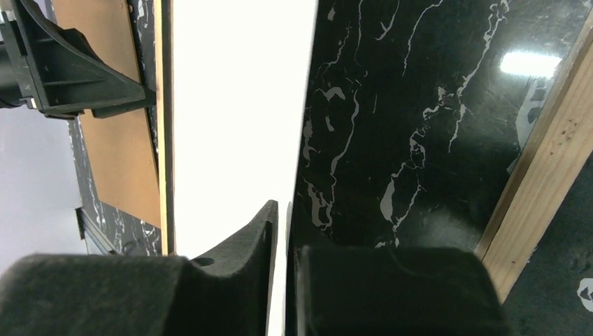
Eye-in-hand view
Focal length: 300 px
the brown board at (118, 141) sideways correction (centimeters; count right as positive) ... -27
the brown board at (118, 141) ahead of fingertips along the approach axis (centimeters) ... 26
